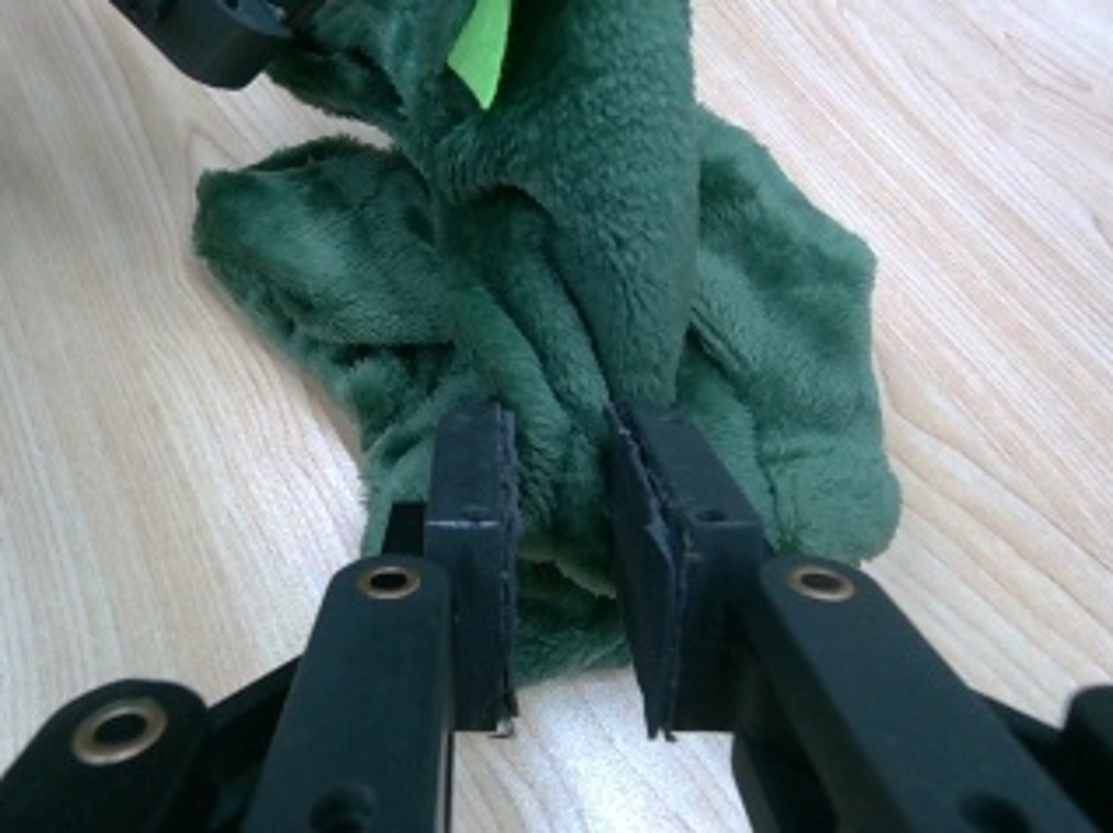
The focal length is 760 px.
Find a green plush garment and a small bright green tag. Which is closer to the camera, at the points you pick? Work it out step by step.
Green plush garment: at (568, 260), depth ≈ 10.0 cm
Small bright green tag: at (481, 47), depth ≈ 12.4 cm
Compare the depths: 10.0 < 12.4
Closer: green plush garment
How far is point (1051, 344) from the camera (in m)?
0.209
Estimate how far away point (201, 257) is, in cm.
18.8
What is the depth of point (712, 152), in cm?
16.0
